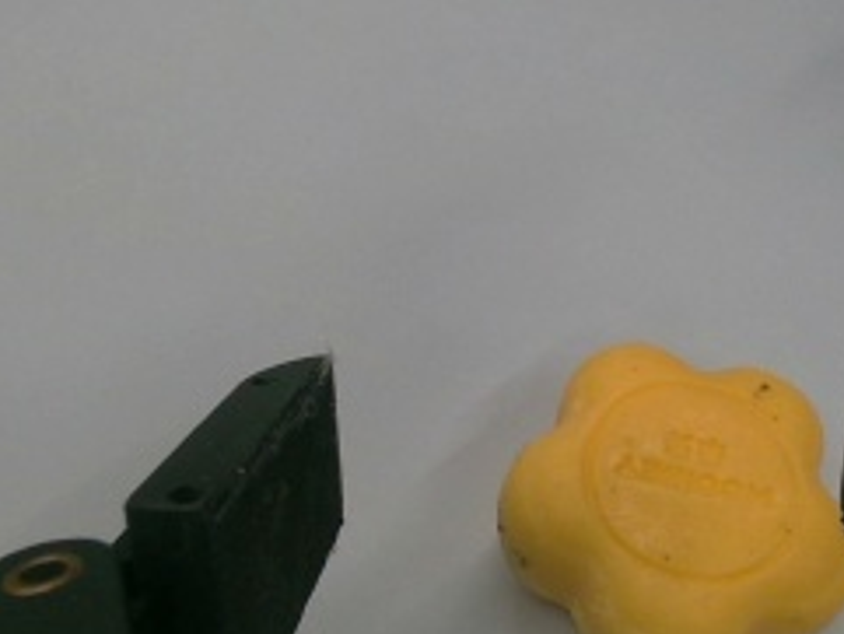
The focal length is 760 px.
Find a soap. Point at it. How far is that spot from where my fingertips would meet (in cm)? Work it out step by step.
Where the fingertips would meet: pixel (576, 411), depth ≈ 11.4 cm
Soap: pixel (681, 527), depth ≈ 12.8 cm
Ahead = object depth - fingertip depth = 12.8 - 11.4 = 1.4 cm
Right of the fingertips ≈ 1.9 cm
Down from the fingertips ≈ 2.0 cm
Distance = sqrt(ahead^2 + right^2 + down^2) = sqrt(1.4^2 + 1.9^2 + 2.0^2) = 3.1 cm
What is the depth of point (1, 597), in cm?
6.0
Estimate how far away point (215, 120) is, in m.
0.231
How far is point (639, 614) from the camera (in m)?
0.121
